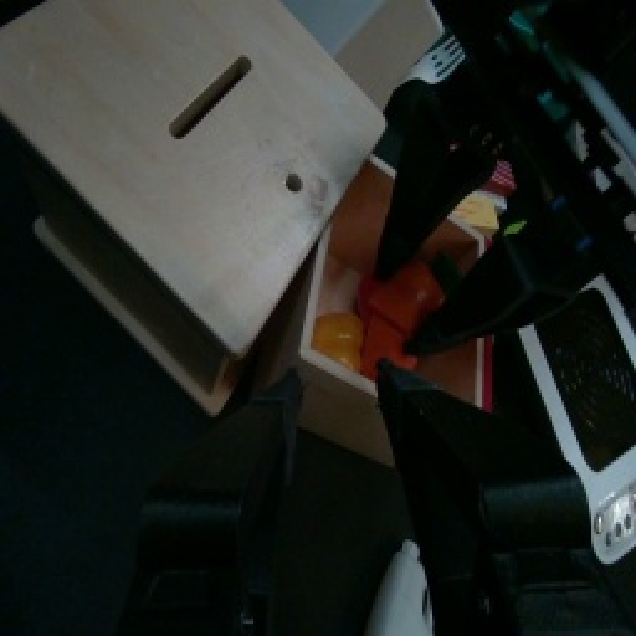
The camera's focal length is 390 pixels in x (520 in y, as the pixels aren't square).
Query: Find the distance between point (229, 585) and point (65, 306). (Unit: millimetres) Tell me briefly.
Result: Approximately 200 mm.
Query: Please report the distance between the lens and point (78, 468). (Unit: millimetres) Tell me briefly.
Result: Roughly 200 mm from the viewpoint.
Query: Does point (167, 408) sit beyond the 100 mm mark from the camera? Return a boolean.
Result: True
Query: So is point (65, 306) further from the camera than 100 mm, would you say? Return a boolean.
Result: True
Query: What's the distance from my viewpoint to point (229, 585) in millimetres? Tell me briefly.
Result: Roughly 69 mm from the viewpoint.
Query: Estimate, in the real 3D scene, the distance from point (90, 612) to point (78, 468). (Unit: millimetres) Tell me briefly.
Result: ~52 mm
